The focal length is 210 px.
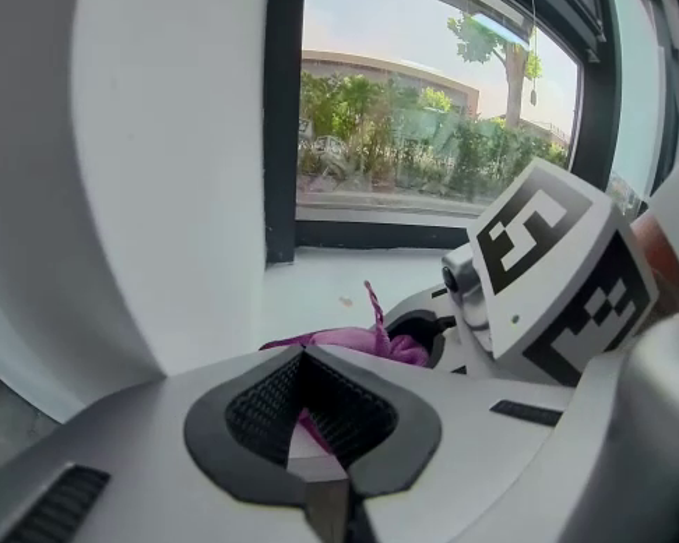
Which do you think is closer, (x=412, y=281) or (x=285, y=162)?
(x=285, y=162)

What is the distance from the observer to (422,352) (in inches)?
5.71

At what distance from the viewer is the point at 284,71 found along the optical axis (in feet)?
0.539

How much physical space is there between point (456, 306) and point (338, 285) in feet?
0.596

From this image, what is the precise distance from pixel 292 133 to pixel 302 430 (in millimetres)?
297

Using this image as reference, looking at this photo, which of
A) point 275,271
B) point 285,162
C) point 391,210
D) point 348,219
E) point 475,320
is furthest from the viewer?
point 391,210

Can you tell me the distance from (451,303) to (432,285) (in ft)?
0.665

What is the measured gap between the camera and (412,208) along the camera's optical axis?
1.491ft

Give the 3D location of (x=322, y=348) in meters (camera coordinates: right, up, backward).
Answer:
(-0.008, -0.039, -0.106)

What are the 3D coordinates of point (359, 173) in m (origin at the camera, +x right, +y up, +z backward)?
(0.046, 0.197, -0.403)

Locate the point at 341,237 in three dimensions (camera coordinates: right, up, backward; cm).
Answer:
(0.4, 5.7, -36.1)

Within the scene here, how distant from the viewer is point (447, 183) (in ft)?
1.469

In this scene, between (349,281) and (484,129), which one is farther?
(484,129)

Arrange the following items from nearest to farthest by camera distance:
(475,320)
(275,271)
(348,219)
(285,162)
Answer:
(475,320), (285,162), (275,271), (348,219)

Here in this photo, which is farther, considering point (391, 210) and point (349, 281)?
point (391, 210)

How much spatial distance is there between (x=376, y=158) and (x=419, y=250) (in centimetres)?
20.3

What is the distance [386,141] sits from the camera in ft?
1.246

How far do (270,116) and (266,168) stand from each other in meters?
0.062

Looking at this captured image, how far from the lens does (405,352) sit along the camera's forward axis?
14.7 cm

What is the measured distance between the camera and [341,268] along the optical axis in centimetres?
32.8

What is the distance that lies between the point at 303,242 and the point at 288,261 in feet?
0.176

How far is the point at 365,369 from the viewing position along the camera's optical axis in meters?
0.086

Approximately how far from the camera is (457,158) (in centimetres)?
41.9
